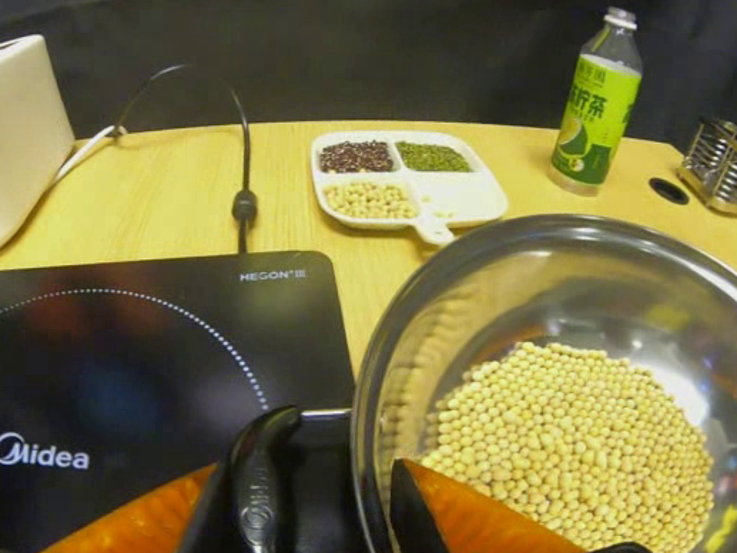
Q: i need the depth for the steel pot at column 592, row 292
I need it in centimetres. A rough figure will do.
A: Roughly 22 cm from the viewpoint.
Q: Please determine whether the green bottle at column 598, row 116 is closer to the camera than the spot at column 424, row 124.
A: yes
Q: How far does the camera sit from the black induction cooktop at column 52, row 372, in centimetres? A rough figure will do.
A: Roughly 16 cm from the viewpoint.
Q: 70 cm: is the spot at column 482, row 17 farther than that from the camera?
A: no
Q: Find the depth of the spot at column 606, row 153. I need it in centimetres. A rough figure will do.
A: The spot at column 606, row 153 sits about 34 cm away.
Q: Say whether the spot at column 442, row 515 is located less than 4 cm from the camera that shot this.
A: no
